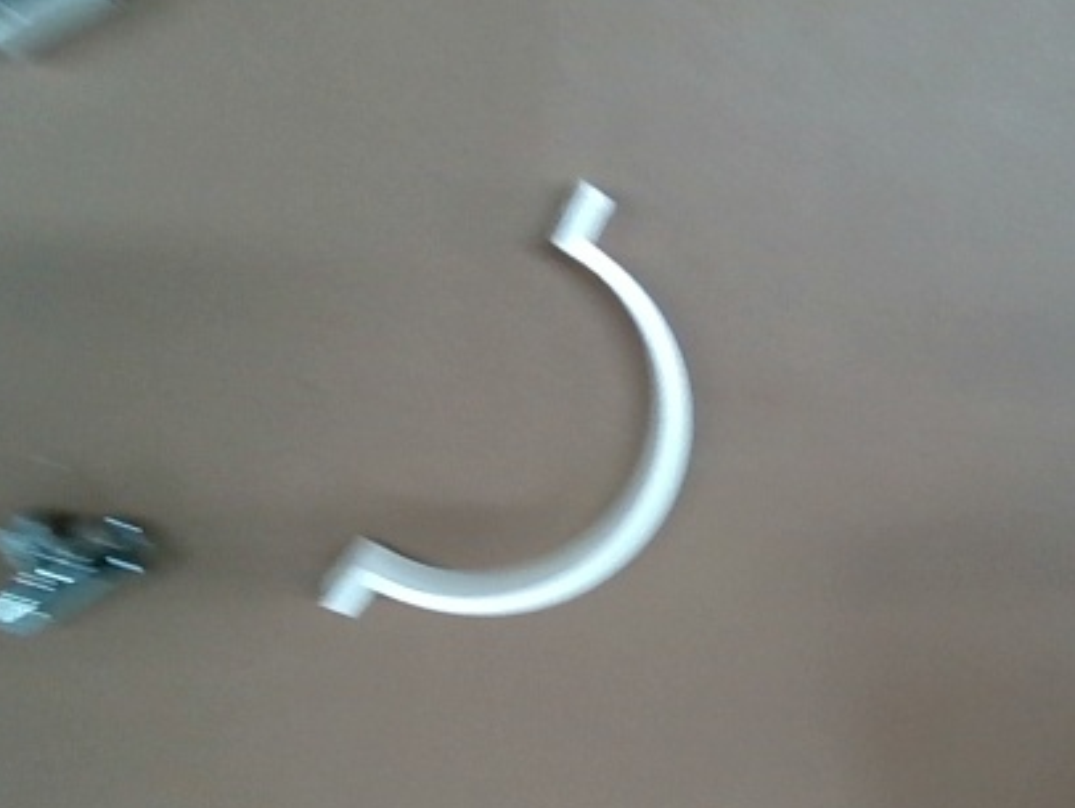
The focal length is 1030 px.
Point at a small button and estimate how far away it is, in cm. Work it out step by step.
Position in the image: (59, 568)
Endpoints: (31, 512), (78, 607)
Apparent size = sqrt((78 - 31)^2 + (607 - 512)^2) = 106 px
True size: about 4.0 cm
Depth = focal length * true size / apparent size = 1030 * 4.0 / 106 = 38.9 cm
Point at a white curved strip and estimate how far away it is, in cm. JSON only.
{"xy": [663, 462], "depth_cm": 42.3}
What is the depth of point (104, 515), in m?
0.400
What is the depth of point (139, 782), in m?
0.445
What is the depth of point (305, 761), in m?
0.457
